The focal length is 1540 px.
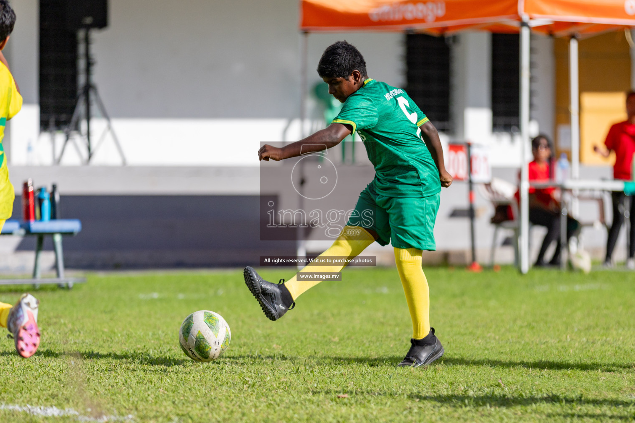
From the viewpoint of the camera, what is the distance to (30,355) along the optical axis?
7.52 meters

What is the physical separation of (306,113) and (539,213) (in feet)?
22.0

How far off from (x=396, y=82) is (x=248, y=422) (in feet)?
70.8

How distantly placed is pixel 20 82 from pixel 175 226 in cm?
385

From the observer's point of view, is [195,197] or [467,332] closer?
[467,332]

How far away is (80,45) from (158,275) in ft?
24.1

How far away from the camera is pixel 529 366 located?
834 centimetres

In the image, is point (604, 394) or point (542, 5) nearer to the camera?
point (604, 394)

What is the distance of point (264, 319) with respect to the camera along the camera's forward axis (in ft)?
40.3

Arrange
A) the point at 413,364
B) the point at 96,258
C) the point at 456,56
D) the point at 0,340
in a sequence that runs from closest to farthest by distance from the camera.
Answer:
the point at 413,364 → the point at 0,340 → the point at 96,258 → the point at 456,56

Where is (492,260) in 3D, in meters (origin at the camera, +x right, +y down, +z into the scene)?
(2.38, 0.66, 20.87)

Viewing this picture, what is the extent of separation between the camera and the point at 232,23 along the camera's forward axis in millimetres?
26109

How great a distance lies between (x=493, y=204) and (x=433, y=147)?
12063mm

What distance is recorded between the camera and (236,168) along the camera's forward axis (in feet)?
78.5

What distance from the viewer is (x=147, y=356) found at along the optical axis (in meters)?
8.83

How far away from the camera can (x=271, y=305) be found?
820 cm

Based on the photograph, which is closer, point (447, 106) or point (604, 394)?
point (604, 394)

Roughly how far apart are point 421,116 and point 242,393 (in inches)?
101

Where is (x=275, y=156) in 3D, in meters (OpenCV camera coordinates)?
(-0.20, -0.26, 7.36)

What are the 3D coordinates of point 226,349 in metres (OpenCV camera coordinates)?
(-0.54, 0.83, 9.21)

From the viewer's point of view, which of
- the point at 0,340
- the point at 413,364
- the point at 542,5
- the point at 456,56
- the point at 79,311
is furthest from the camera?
the point at 456,56

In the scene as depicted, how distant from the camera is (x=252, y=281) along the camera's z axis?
8.16 meters

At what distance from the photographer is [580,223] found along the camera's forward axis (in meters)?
20.4
